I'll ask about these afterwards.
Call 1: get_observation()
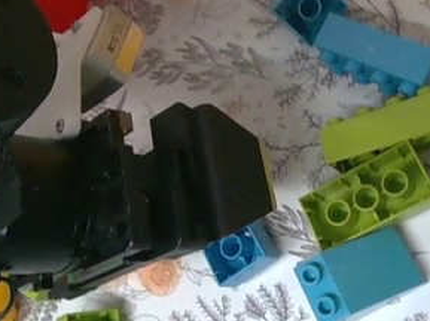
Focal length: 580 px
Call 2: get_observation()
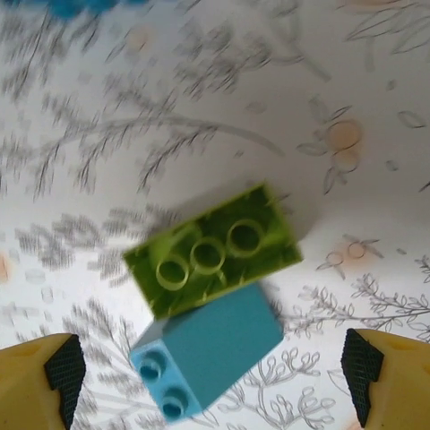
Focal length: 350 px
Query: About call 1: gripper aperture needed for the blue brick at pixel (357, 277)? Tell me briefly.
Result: A grasp on the blue brick at pixel (357, 277) requires a jaw opening of about 3.2cm.
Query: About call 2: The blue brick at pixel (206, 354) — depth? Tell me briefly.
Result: Seen from the camera, the blue brick at pixel (206, 354) lies at a depth of 13.0cm.
